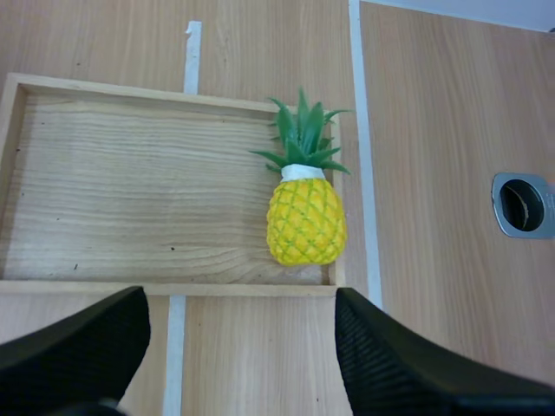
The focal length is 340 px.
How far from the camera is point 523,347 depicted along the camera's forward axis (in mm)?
310

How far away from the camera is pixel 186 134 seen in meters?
0.281

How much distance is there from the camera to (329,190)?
0.782 ft

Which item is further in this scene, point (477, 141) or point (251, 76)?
point (477, 141)

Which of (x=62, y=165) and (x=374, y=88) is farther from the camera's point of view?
(x=374, y=88)

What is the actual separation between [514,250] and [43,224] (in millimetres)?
418

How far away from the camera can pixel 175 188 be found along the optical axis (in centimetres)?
26.9

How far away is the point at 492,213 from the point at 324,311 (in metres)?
0.202

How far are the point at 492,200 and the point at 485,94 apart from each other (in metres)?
0.123

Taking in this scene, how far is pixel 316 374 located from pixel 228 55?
0.965 ft

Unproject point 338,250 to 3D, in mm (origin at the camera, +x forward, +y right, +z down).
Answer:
(232, 41, 27)

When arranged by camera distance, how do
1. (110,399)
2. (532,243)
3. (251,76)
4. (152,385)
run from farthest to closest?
(532,243) → (251,76) → (152,385) → (110,399)

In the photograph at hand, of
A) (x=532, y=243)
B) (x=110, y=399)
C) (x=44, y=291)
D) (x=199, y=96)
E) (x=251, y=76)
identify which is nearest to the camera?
(x=110, y=399)

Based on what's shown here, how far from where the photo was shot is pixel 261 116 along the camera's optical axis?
292 millimetres

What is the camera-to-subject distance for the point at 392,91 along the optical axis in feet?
1.130

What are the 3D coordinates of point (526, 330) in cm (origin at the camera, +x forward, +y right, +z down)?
(31.5, 23.4, 11.3)

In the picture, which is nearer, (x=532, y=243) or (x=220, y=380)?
(x=220, y=380)

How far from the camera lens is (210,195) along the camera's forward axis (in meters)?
0.274

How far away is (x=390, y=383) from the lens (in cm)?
7.1

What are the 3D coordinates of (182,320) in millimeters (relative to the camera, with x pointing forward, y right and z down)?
(256, -74, 83)

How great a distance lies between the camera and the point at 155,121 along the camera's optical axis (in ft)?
0.912

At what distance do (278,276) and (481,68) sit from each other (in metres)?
0.332

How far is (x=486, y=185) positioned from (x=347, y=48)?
0.202m
